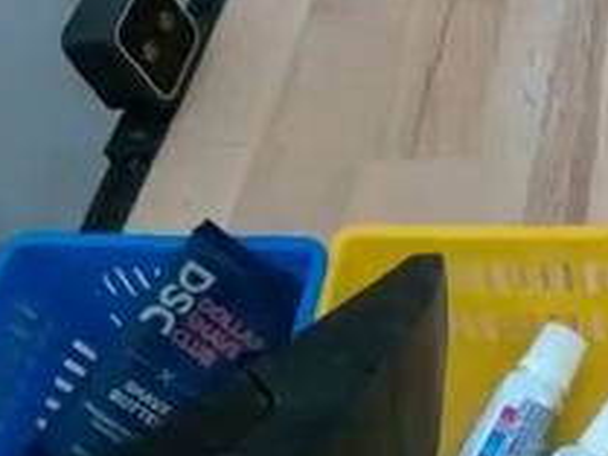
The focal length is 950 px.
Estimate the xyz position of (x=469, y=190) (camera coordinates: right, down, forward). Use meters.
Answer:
(0.063, -0.014, 0.355)

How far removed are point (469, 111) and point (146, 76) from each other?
0.441 feet

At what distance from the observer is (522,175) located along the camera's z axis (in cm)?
35.0

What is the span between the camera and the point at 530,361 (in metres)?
0.285

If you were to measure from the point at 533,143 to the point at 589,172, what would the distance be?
0.088 ft

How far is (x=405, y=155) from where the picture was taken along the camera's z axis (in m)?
0.375

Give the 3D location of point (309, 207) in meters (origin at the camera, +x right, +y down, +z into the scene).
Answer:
(0.004, -0.008, 0.377)

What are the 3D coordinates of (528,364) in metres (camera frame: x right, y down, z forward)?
(0.068, 0.042, 0.285)

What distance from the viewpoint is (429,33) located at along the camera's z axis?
1.338 ft

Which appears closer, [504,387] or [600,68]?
[504,387]

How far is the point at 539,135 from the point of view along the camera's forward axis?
35.9cm

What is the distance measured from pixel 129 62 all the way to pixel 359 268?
0.522ft

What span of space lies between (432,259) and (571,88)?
0.925 feet

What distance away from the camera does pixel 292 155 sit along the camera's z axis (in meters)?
0.394

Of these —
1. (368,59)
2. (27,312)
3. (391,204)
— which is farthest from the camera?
(368,59)

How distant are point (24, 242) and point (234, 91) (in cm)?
12.7

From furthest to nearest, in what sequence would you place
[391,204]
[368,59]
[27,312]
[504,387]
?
[368,59] > [391,204] > [27,312] > [504,387]

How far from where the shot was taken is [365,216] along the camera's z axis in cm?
36.5

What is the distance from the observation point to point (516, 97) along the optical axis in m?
0.372

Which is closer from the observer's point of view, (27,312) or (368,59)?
(27,312)

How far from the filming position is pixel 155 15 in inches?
16.24

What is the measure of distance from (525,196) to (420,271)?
255 mm

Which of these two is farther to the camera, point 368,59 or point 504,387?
point 368,59
